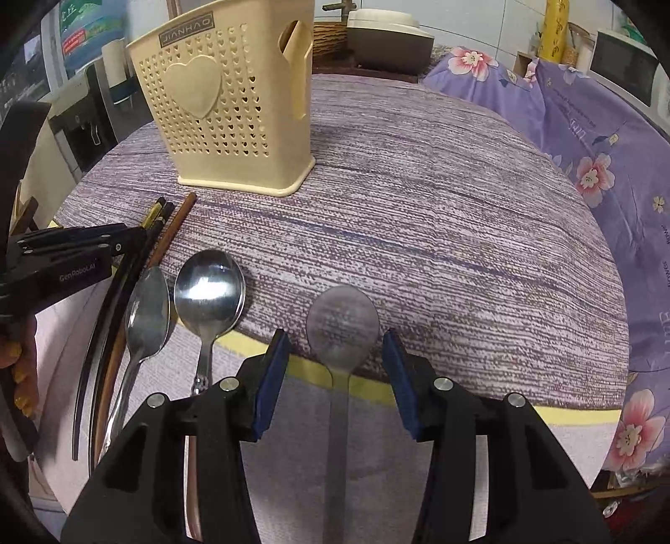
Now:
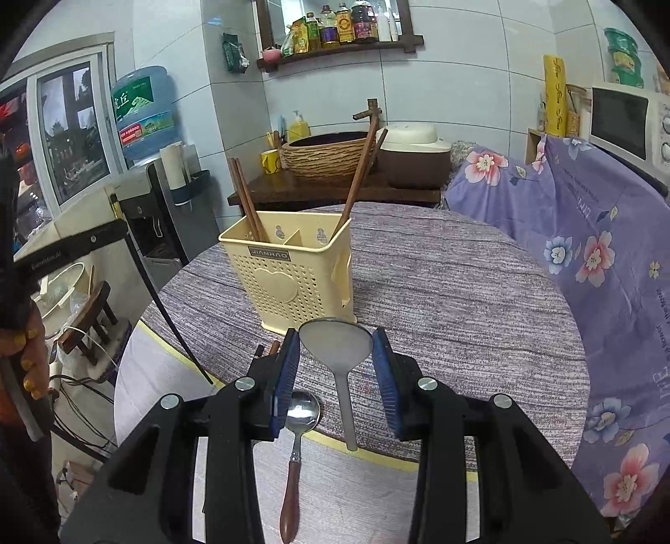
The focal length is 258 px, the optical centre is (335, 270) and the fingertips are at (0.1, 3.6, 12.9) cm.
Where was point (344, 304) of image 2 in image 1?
[296, 120]
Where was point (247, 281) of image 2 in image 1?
[154, 102]
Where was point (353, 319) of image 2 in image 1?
[311, 159]
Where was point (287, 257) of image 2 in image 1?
[210, 22]
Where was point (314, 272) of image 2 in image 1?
[248, 33]
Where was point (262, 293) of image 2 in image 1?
[174, 115]
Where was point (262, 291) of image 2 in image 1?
[174, 110]
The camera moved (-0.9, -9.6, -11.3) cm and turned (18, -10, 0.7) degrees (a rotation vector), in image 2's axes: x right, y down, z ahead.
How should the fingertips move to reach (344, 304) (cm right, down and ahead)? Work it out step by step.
In image 1: (296, 120)
Lens distortion: too large to triangulate
Depth ≈ 30.0 cm
Right of the camera ≈ 1.0 cm
Down from the camera ≈ 4.1 cm
Offset = (right, down, depth) − fingertips = (1.0, 4.1, 30.0) − (0.1, 3.6, 12.9) = (0.9, 0.5, 17.1) cm
Would the fingertips close on that exact spot? no
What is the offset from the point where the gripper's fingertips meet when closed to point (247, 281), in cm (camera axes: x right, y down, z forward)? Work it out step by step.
In image 1: (154, 102)
Lens distortion: too large to triangulate
Depth ≈ 30.7 cm
Right of the camera ≈ -11.0 cm
Down from the camera ≈ 1.5 cm
Offset = (right, down, depth) − fingertips = (-11.0, 1.5, 30.7) − (0.1, 3.6, 12.9) = (-11.1, -2.1, 17.8) cm
Would the fingertips close on that exact spot? no
